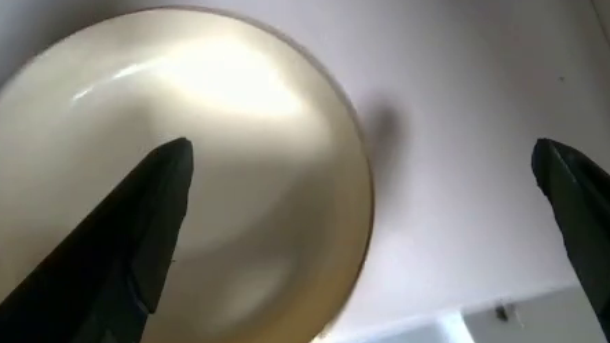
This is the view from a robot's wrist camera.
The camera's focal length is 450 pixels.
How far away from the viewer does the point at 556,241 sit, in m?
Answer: Its depth is about 0.187 meters.
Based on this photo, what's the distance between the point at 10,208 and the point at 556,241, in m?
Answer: 0.214 meters or so.
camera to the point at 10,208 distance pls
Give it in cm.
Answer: Roughly 16.8 centimeters from the viewpoint.
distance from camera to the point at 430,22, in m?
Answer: About 0.213 meters from the camera.
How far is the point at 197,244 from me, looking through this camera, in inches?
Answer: Looks like 7.1 inches.
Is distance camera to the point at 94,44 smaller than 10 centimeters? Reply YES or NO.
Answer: NO
